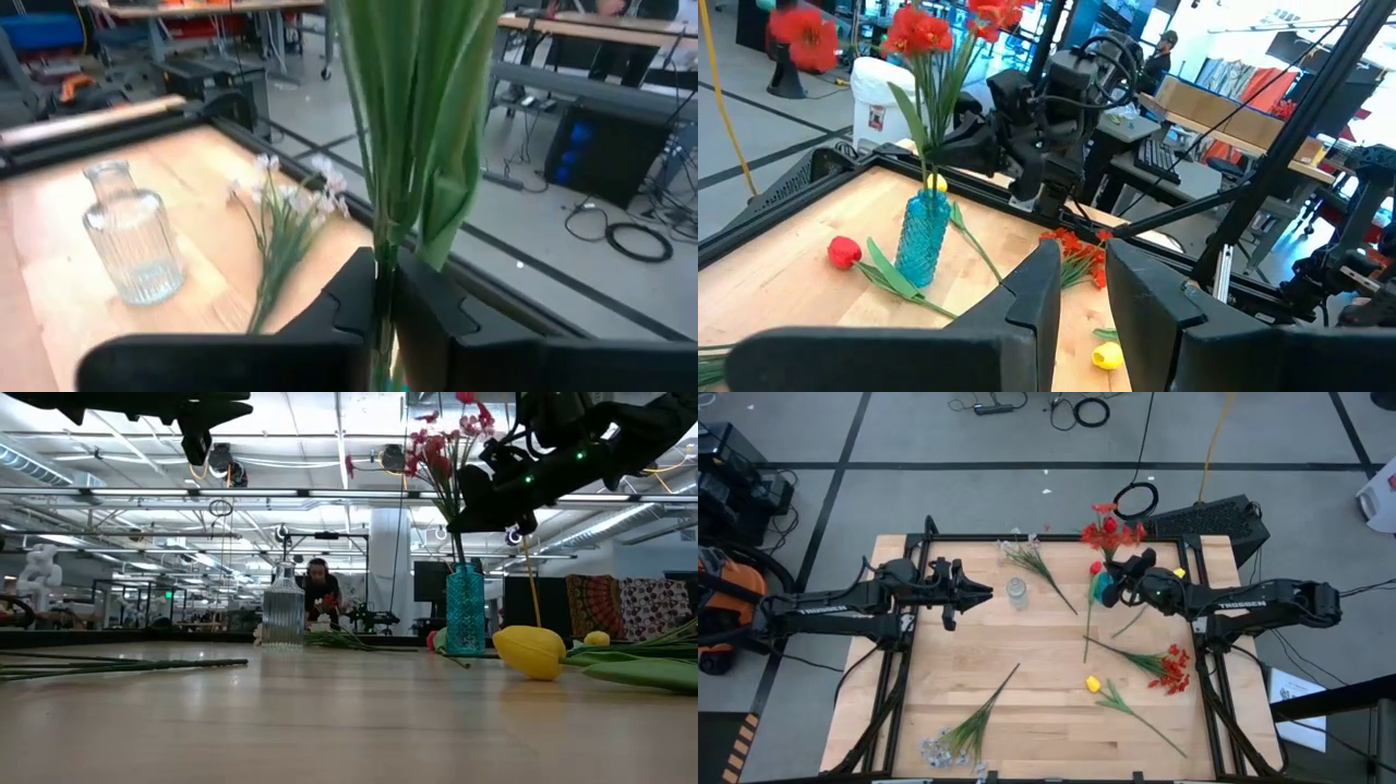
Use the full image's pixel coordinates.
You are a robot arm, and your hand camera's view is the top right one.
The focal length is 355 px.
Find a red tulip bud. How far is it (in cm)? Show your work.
Location: (844, 253)
Edge pixels: (831, 242), (854, 264)
Size in pixels = √((854 − 831)² + (264 − 242)²) = 32 px
Physical size ≈ 4.2 cm
Distance = focal length × physical size / size in pixels = 355 × 4.2 / 32 = 46.6 cm
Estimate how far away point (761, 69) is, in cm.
323.0
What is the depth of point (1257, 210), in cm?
72.5
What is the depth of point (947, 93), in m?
0.353
